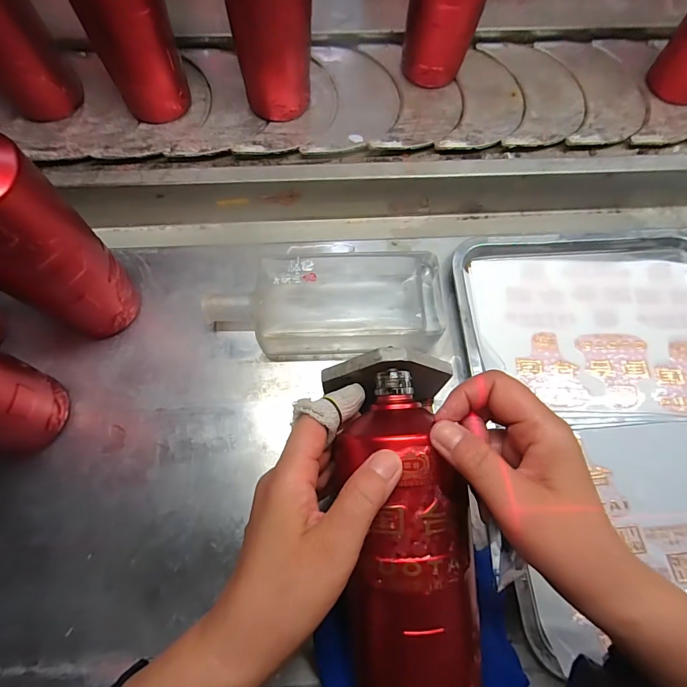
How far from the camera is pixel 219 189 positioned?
0.43 meters

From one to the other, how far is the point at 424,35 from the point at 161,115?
12.49 inches

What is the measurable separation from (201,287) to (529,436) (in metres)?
0.35

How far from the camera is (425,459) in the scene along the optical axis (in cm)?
22.1

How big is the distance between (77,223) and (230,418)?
0.681 ft

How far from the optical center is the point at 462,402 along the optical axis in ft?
0.76

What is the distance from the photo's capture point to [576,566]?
0.606 ft

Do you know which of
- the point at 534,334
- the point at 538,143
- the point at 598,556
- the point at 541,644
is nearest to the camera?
the point at 598,556

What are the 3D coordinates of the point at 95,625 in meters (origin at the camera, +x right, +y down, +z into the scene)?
(-0.197, 0.223, 0.310)

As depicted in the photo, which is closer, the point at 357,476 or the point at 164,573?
the point at 357,476

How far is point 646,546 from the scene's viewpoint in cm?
33.2

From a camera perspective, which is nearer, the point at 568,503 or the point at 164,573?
the point at 568,503

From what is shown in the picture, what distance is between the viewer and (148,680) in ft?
0.65

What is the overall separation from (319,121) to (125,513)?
0.46 m

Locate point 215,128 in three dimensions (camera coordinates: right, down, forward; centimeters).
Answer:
(-15.3, -25.6, 46.7)

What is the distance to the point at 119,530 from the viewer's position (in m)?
0.34

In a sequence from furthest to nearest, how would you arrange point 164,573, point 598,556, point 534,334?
1. point 534,334
2. point 164,573
3. point 598,556

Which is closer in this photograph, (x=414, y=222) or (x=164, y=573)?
(x=164, y=573)

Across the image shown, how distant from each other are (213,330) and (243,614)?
0.28 m

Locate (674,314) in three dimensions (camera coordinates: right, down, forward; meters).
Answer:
(0.347, -0.031, 0.411)

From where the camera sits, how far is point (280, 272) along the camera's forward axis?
14.73 inches

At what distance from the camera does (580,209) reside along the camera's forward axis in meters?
0.50

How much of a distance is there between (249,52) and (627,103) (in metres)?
0.46
